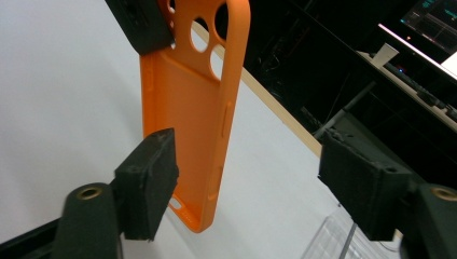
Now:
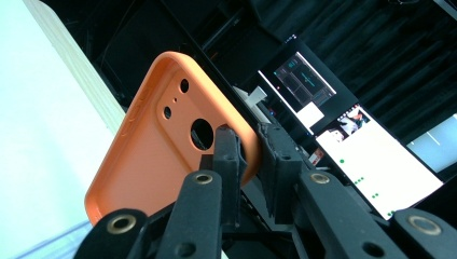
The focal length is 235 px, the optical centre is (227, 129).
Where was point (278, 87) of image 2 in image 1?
[408, 38]
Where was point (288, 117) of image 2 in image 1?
[423, 68]
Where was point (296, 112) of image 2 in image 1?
[440, 63]
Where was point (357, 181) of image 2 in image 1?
out of view
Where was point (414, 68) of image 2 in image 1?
out of view
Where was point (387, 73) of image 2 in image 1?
out of view
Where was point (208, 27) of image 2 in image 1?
out of view
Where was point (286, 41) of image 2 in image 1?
out of view
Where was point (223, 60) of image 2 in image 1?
[328, 22]
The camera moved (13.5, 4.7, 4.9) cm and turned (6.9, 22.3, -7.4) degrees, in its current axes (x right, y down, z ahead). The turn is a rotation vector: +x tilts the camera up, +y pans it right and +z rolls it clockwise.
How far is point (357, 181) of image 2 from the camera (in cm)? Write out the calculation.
In image 1: out of view, so can't triangulate
Estimated depth ~ 135.3 cm
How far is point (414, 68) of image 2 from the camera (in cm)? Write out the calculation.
In image 1: out of view, so can't triangulate
Estimated depth ~ 169.8 cm
